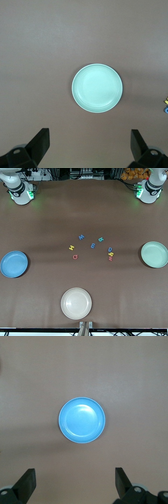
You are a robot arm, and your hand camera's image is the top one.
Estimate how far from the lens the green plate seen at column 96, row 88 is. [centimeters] approximately 56.9 centimeters
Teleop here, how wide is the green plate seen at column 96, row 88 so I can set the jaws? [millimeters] approximately 201 millimeters
